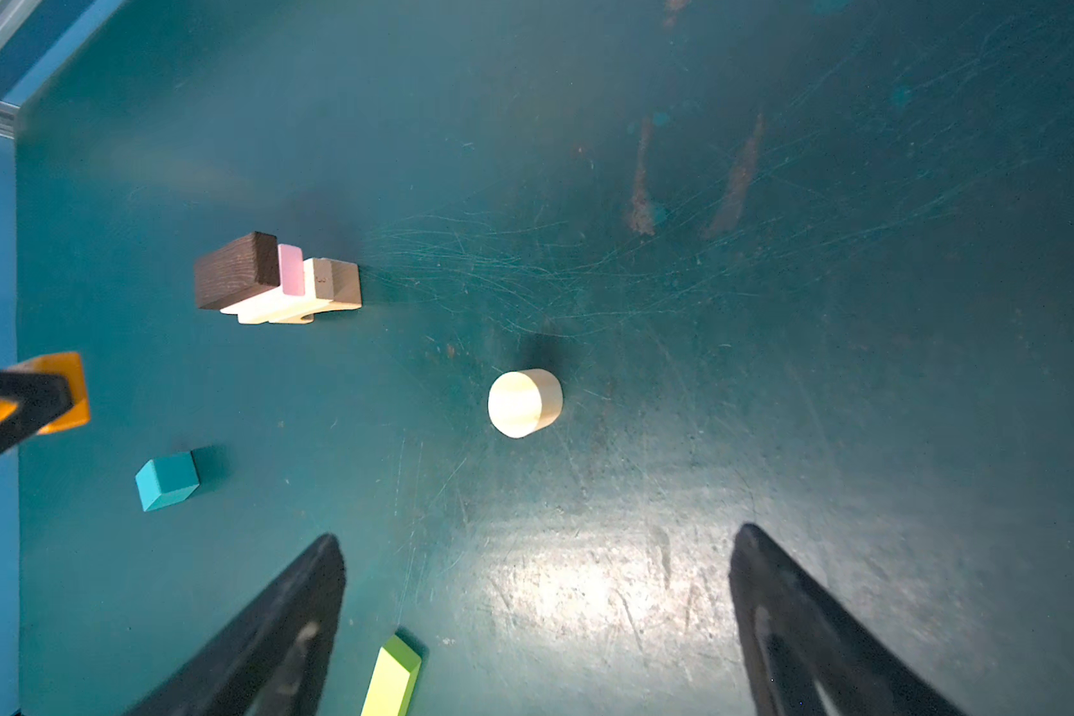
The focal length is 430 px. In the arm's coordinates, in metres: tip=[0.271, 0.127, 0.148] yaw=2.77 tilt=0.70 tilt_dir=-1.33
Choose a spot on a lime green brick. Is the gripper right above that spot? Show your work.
Lime green brick: at (391, 688)
Spot straight below the gripper: (640, 436)
Error right in the picture ~ -0.154 m
Error up in the picture ~ -0.151 m
Picture right, in the arm's axes = (cos(yaw), sin(yaw)) = (cos(2.77), sin(2.77)) = (-0.932, 0.363)
Picture up, in the arm's axes = (-sin(yaw), cos(yaw)) = (-0.363, -0.932)
Move = error right * picture right + error up * picture up = -0.154 * (-0.932, 0.363) + (-0.151) * (-0.363, -0.932) = (0.198, 0.085) m
Target = tip + move = (0.271, 0.127) + (0.198, 0.085) = (0.469, 0.212) m
Distance to move = sqrt(0.198**2 + 0.085**2) = 0.215 m
Lined up (within 0.02 m)? 0.215 >= 0.02, so no
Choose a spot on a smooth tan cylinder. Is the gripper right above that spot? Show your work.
Smooth tan cylinder: at (524, 396)
Spot straight below the gripper: (640, 436)
Error right in the picture ~ -0.051 m
Error up in the picture ~ 0.020 m
Picture right, in the arm's axes = (cos(yaw), sin(yaw)) = (cos(2.77), sin(2.77)) = (-0.932, 0.363)
Picture up, in the arm's axes = (-sin(yaw), cos(yaw)) = (-0.363, -0.932)
Move = error right * picture right + error up * picture up = -0.051 * (-0.932, 0.363) + 0.020 * (-0.363, -0.932) = (0.040, -0.037) m
Target = tip + move = (0.271, 0.127) + (0.040, -0.037) = (0.311, 0.090) m
Distance to move = sqrt(0.040**2 + (-0.037)**2) = 0.054 m
Lined up (within 0.02 m)? 0.054 >= 0.02, so no
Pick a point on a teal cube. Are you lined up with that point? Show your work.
Teal cube: at (168, 481)
Spot straight below the gripper: (640, 436)
Error right in the picture ~ -0.381 m
Error up in the picture ~ -0.058 m
Picture right, in the arm's axes = (cos(yaw), sin(yaw)) = (cos(2.77), sin(2.77)) = (-0.932, 0.363)
Picture up, in the arm's axes = (-sin(yaw), cos(yaw)) = (-0.363, -0.932)
Move = error right * picture right + error up * picture up = -0.381 * (-0.932, 0.363) + (-0.058) * (-0.363, -0.932) = (0.376, -0.084) m
Target = tip + move = (0.271, 0.127) + (0.376, -0.084) = (0.647, 0.043) m
Distance to move = sqrt(0.376**2 + (-0.084)**2) = 0.385 m
Lined up (within 0.02 m)? 0.385 >= 0.02, so no
